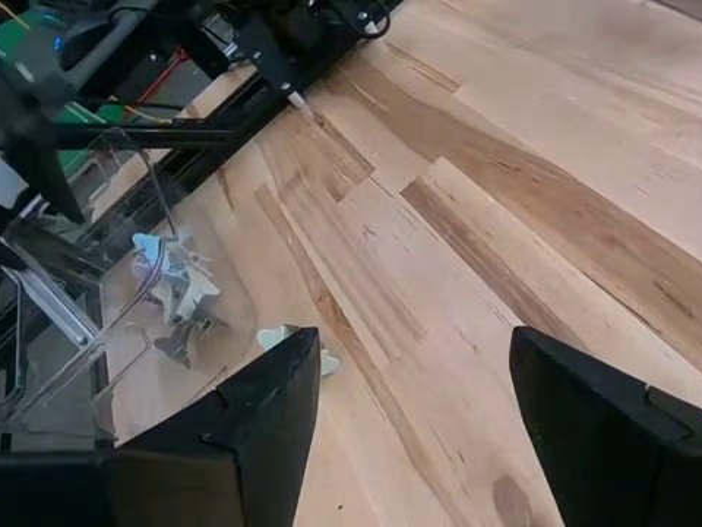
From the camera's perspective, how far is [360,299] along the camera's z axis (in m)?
0.340

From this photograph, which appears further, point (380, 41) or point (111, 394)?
point (380, 41)

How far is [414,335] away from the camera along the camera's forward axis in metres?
0.303

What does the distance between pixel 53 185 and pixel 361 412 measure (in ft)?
0.959

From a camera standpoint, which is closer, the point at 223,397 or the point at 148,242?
the point at 223,397

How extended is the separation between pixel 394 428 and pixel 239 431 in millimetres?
233

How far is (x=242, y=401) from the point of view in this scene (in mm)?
71

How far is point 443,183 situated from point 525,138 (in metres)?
0.066

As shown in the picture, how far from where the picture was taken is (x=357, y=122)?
17.41 inches

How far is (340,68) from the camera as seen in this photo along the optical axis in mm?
505

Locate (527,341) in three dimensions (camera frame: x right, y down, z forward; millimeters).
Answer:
(36, 16, 96)

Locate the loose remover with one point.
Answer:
(269, 338)

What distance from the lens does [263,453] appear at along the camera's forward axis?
0.068m

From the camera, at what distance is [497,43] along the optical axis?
1.289 ft

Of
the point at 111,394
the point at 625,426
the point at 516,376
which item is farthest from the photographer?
the point at 111,394

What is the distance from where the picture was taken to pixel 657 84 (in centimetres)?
29.4

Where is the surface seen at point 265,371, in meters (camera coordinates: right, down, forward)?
(-0.015, 0.019, 0.083)

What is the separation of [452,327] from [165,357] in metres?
0.262
